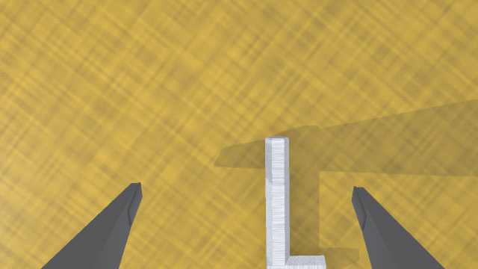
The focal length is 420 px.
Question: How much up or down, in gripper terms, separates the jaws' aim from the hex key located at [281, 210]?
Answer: Approximately 13 millimeters down.

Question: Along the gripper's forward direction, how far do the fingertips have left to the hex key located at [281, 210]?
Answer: Roughly 6 millimeters.

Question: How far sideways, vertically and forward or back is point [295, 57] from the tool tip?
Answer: 19 millimeters right, 40 millimeters up and 37 millimeters forward in the hand's frame.

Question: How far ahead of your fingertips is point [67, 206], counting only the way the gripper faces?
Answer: Around 12 millimeters to go.

